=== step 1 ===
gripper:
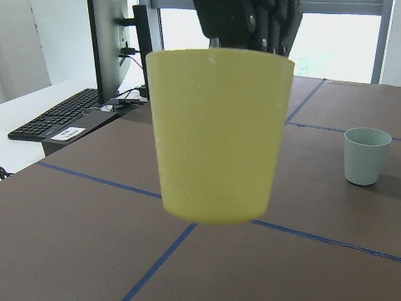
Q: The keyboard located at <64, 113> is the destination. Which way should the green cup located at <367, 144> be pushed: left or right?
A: left
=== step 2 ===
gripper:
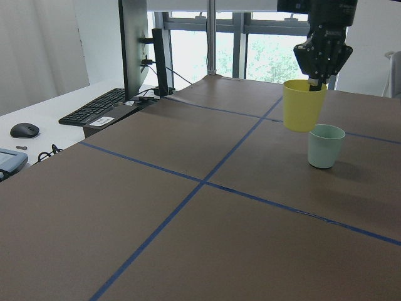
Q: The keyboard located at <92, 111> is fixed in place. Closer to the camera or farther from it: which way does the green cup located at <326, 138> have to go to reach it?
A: farther
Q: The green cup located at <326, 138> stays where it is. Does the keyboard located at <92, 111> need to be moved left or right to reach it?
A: right
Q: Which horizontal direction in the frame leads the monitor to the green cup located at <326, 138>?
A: right
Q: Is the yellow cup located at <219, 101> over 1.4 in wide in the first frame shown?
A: yes
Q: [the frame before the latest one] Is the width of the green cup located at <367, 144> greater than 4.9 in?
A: no
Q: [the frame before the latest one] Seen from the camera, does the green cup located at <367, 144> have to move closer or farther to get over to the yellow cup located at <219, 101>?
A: closer
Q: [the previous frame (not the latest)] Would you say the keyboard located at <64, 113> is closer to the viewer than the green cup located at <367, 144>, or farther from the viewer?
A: farther
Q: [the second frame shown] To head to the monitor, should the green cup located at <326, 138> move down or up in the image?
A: up
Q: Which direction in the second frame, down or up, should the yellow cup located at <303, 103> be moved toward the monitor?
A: up
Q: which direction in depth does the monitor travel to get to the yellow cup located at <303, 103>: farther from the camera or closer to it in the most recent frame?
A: closer
